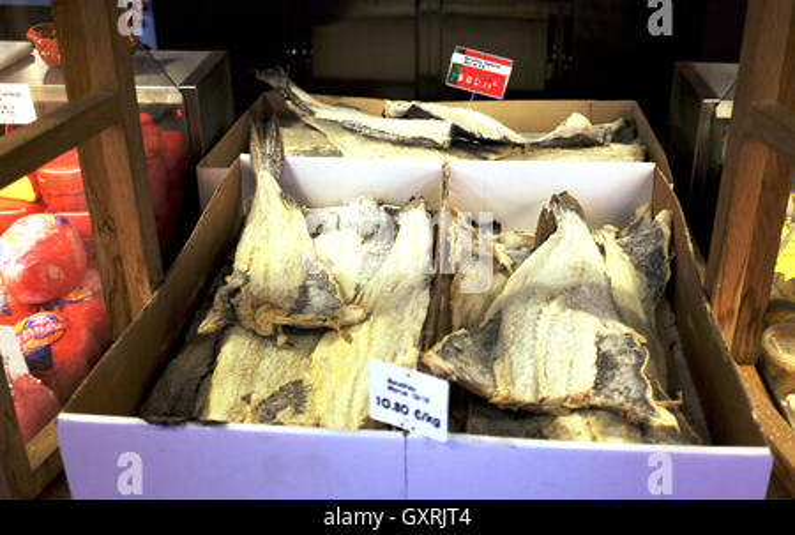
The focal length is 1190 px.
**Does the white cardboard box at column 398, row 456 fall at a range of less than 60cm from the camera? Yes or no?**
No.

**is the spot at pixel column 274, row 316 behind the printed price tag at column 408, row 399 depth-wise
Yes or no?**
Yes.

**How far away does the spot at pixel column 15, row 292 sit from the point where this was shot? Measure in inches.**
61.1in.

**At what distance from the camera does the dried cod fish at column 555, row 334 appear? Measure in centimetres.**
142.3cm.

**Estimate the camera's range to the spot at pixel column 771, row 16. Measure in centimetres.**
135.0cm.

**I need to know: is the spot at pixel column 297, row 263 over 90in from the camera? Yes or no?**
No.

